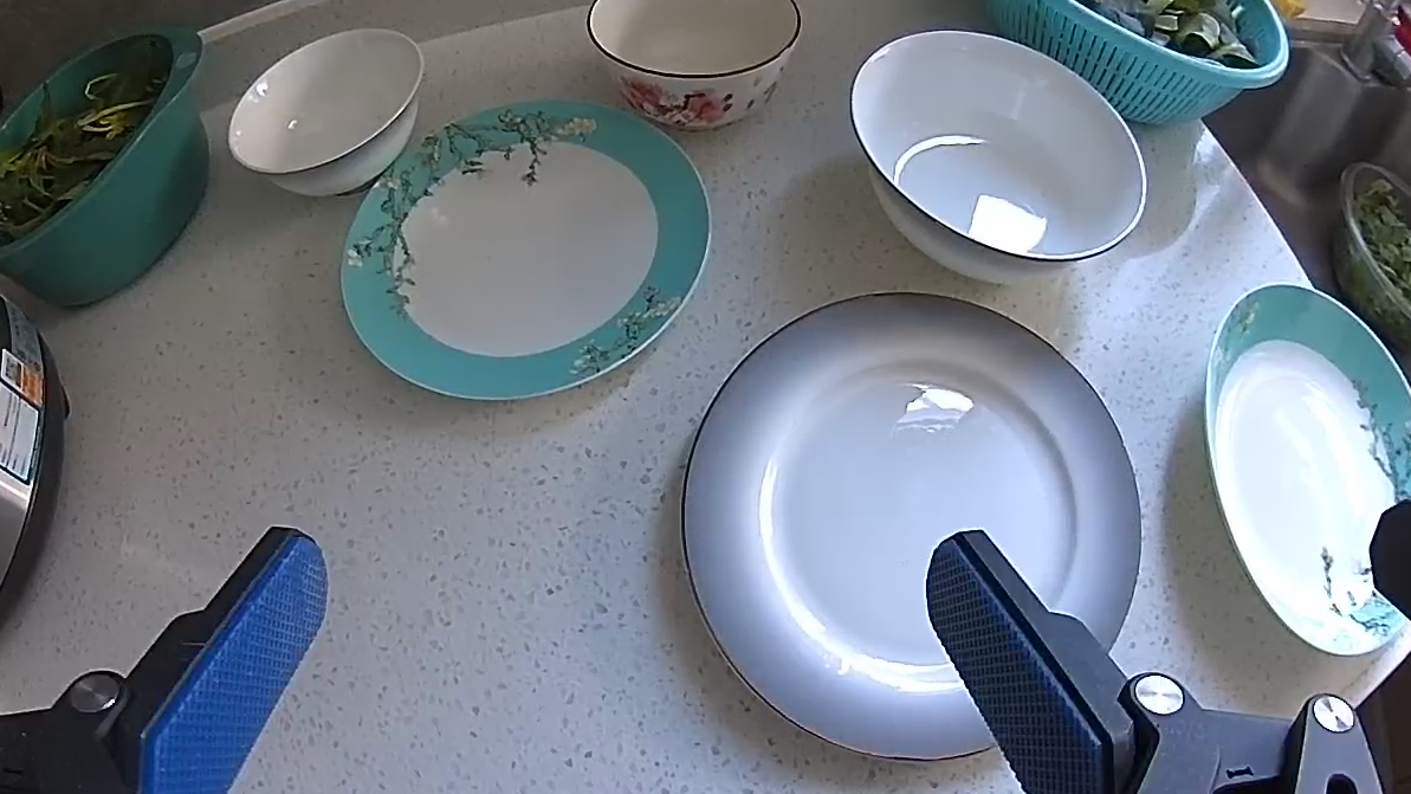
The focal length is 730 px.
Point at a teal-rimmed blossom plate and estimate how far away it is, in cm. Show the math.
Position in the image: (532, 240)
Edge pixels: (343, 295), (706, 204)
Size in the image = √((706 − 343)² + (295 − 204)²) = 374 px
Actual size ≈ 17.0 cm
Depth = focal length × actual size / size in the image = 730 × 17.0 / 374 = 33.2 cm
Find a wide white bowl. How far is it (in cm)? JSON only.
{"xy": [1005, 170], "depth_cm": 33.0}
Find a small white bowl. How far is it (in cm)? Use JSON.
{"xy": [697, 43], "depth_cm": 38.2}
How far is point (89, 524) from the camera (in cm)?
27.0
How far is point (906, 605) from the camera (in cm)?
24.0
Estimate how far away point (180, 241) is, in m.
0.348
